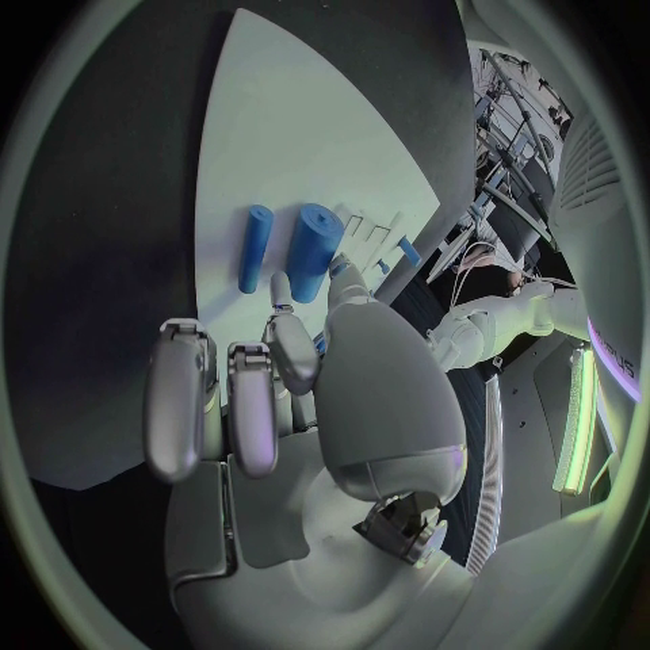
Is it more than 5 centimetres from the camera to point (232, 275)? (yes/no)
Yes.
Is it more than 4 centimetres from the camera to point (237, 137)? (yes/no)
Yes.
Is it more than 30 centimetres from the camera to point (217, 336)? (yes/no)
No.
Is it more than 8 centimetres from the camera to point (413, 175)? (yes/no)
Yes.
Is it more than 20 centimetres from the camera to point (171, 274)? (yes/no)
No.
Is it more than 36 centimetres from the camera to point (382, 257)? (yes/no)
No.
